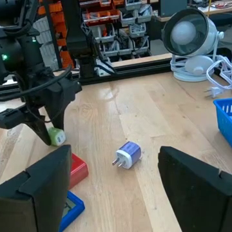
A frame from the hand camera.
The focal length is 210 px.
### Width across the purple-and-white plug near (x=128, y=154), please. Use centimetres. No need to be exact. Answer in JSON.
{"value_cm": 4}

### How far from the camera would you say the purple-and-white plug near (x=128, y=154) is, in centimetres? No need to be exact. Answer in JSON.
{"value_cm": 33}

